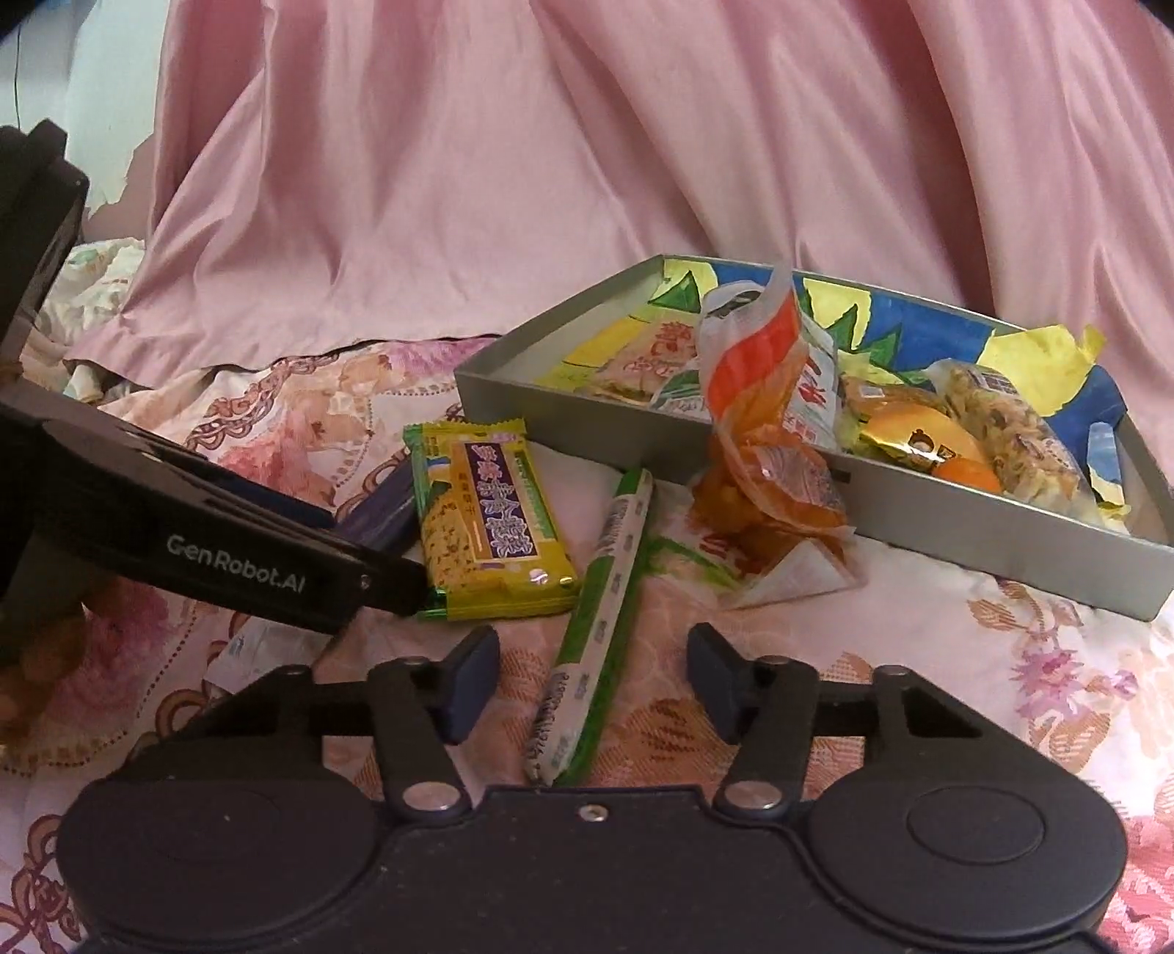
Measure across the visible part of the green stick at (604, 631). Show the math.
True size: about 1.8 cm
Edges: (569, 619), (627, 639)
Apparent size = sqrt((627 - 569)^2 + (639 - 619)^2) = 61 px
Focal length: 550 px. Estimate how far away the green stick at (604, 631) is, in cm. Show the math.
Distance from the camera = focal length * true size / apparent size = 550 * 1.8 / 61 = 16.2 cm
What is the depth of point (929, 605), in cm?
16.0
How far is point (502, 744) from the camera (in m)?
0.137
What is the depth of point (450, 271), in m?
0.454
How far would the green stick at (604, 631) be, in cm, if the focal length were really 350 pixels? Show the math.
Distance from the camera = focal length * true size / apparent size = 350 * 1.8 / 61 = 10.3 cm
